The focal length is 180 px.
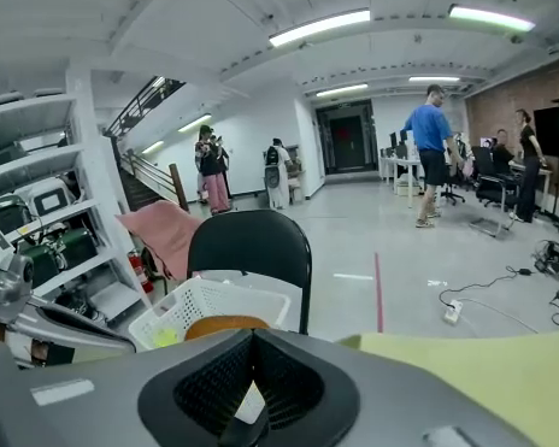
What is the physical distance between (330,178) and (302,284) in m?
6.232

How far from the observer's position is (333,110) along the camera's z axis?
5.418 meters

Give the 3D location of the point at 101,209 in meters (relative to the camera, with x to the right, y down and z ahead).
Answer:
(-1.558, -0.164, 1.178)

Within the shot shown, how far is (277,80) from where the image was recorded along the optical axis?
361.5 centimetres

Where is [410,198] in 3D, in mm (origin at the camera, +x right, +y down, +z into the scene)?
(2112, -431, 2686)

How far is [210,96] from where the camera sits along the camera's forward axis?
3.694 meters

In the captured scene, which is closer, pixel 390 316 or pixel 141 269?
pixel 390 316

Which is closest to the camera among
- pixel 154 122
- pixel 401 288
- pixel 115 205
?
pixel 401 288

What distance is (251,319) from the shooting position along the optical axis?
463mm

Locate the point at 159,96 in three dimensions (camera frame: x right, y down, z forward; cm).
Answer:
(-284.7, -324.0, 349.3)

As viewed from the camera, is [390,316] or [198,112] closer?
[390,316]

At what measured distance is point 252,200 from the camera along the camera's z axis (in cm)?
427.1

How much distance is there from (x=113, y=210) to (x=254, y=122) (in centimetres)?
378.0

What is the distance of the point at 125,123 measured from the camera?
4.123m

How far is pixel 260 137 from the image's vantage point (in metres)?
4.194

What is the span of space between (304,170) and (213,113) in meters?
2.913

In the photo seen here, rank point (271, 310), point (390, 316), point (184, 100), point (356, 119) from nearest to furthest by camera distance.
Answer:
point (271, 310)
point (390, 316)
point (184, 100)
point (356, 119)

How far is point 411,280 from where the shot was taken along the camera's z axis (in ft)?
3.964

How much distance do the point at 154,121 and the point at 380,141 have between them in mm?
6389

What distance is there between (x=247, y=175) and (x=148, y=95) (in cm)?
339.8

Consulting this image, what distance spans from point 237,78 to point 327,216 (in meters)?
3.215

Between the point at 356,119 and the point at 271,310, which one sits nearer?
the point at 271,310

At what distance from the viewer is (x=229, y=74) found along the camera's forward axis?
8.914 ft
